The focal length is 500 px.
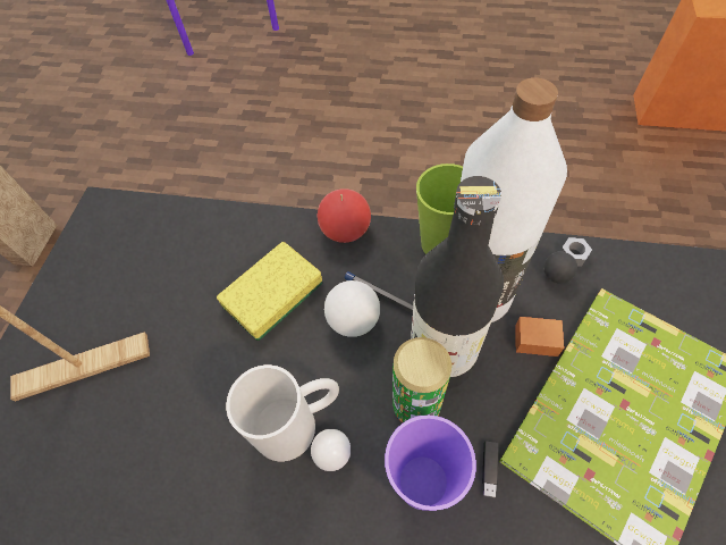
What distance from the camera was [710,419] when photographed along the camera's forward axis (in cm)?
53.3

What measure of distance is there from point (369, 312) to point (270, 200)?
1.19 m

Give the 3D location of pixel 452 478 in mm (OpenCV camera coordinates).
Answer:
(88, 204, 499)

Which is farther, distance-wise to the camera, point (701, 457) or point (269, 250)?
point (269, 250)

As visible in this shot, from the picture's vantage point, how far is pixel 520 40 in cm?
205.8

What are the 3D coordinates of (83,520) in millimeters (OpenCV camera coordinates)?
(-292, 259, 525)

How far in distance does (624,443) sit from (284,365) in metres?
0.38

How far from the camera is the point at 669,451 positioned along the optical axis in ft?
1.70

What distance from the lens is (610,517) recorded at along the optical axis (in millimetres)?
490

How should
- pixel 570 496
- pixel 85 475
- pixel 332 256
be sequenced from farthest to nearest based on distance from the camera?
pixel 332 256 → pixel 85 475 → pixel 570 496

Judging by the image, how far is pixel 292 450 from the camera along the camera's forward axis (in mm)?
517

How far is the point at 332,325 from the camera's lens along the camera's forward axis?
0.58m

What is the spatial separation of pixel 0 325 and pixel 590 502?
163.9 centimetres

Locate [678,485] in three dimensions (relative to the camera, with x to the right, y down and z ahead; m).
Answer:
(0.315, 0.212, 0.501)

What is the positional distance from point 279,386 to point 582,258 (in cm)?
40.6

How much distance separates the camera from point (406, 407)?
49.6cm

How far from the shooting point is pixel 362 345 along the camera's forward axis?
61.0cm

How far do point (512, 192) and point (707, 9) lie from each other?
1510mm

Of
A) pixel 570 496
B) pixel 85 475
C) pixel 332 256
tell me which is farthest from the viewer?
pixel 332 256

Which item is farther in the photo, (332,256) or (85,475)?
(332,256)

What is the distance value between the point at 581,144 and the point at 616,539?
5.036 ft

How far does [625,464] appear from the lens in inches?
20.22
